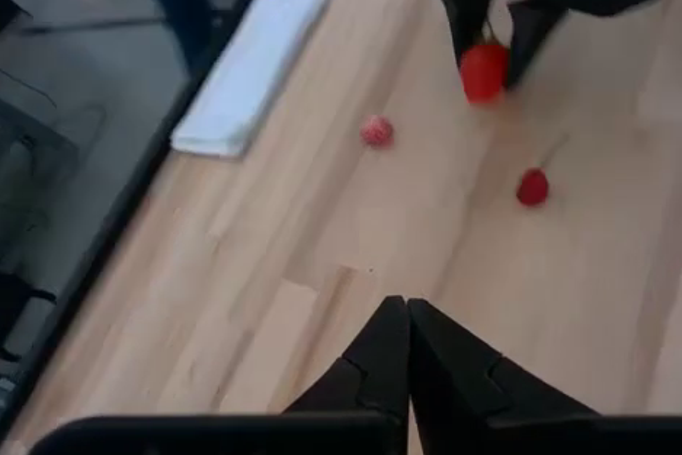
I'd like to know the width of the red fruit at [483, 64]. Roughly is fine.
~3 centimeters
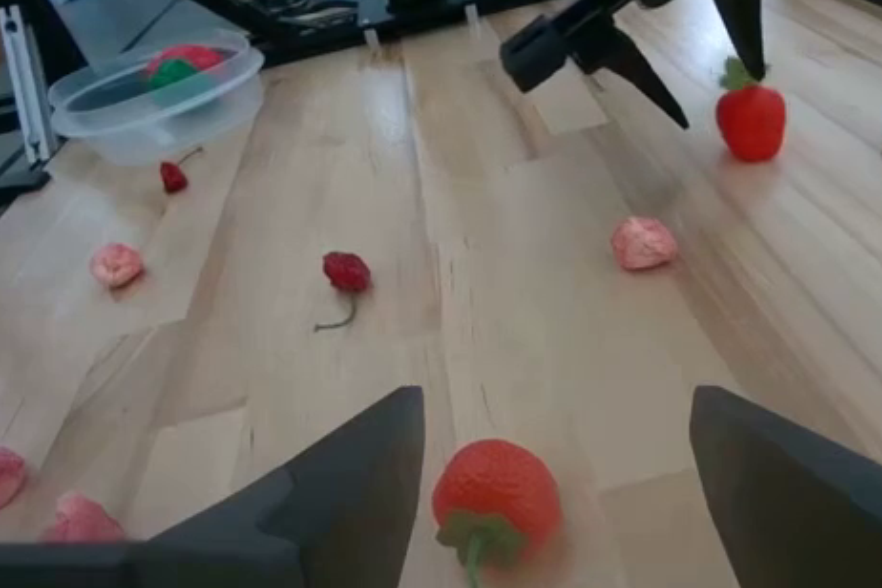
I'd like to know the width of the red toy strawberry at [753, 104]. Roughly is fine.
~4 centimeters
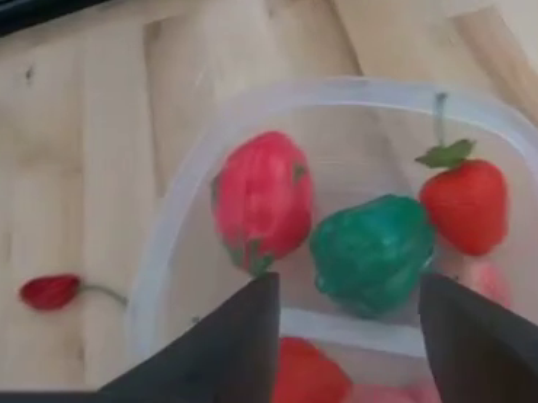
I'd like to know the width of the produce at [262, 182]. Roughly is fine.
~5 centimeters
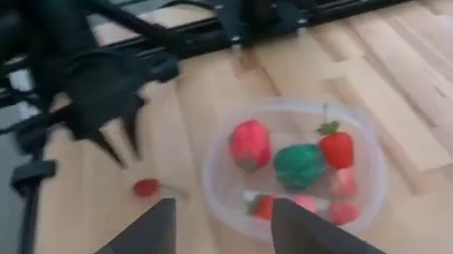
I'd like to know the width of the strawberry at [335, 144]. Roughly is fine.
~3 centimeters
